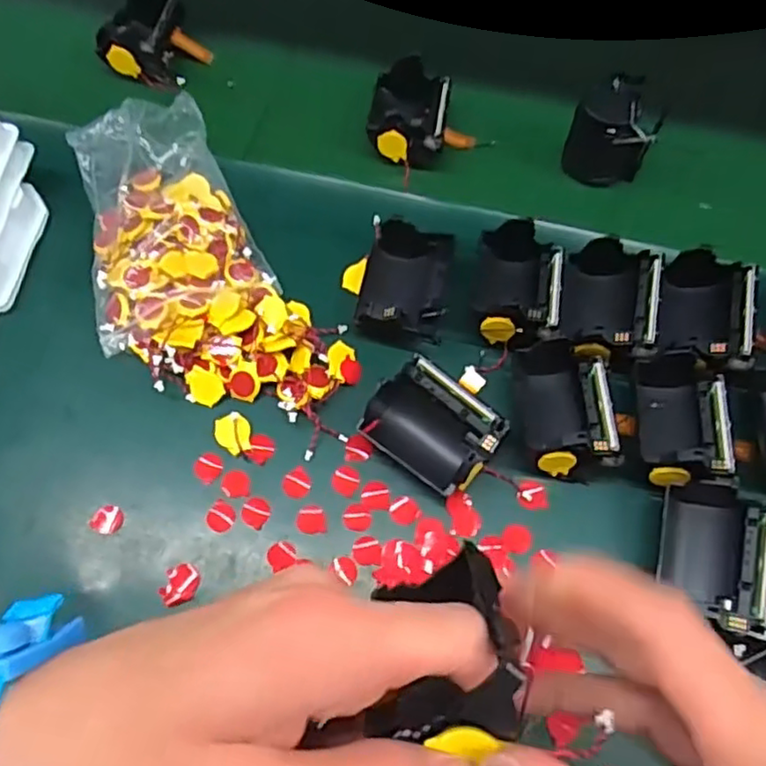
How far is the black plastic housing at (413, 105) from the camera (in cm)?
46.5
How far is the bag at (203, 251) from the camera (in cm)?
40.2
